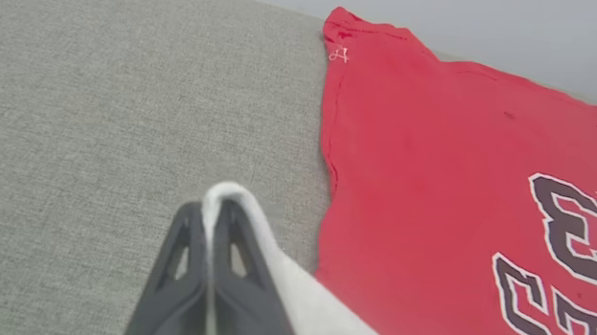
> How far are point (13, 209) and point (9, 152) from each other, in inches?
~1.4 inches
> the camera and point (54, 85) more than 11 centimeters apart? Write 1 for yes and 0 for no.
1
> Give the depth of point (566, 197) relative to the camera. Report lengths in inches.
~12.4 inches
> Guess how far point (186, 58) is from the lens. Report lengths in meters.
~0.315 meters
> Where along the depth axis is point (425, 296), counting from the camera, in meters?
~0.226 meters
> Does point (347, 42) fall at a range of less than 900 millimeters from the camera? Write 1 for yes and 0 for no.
1
